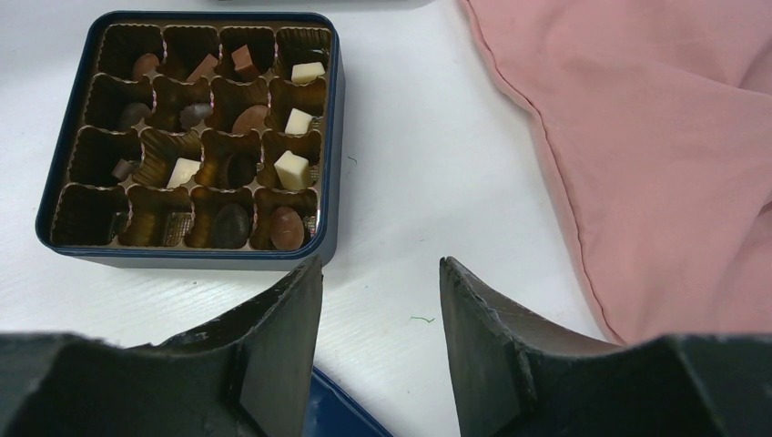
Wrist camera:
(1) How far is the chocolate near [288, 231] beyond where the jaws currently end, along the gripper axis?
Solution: 8.8 centimeters
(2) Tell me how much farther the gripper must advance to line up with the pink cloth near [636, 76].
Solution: 19.4 centimeters
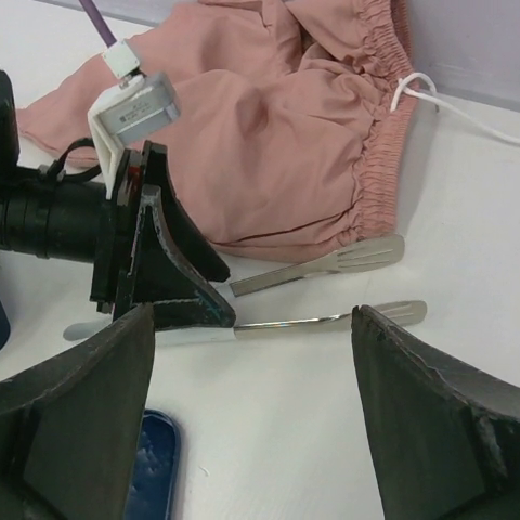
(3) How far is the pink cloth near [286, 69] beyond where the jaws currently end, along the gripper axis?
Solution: 41.0 centimeters
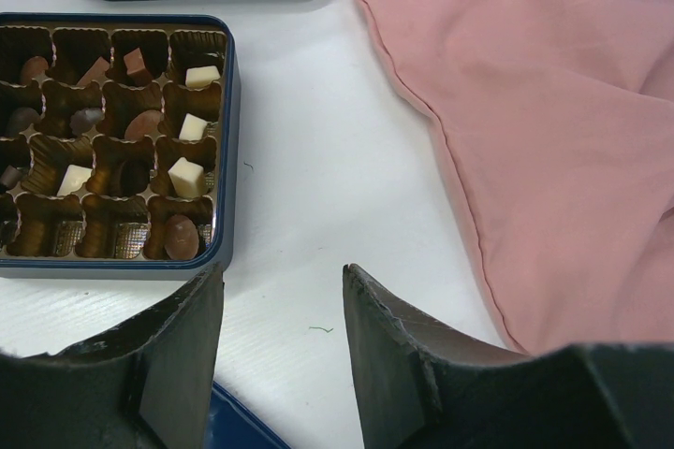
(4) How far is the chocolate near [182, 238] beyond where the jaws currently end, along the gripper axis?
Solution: 8.7 centimeters
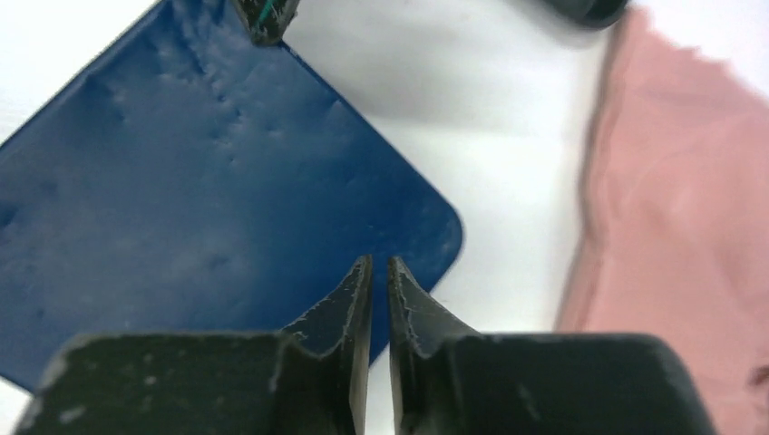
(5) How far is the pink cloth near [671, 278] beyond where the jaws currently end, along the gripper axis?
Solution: 8.2 centimeters
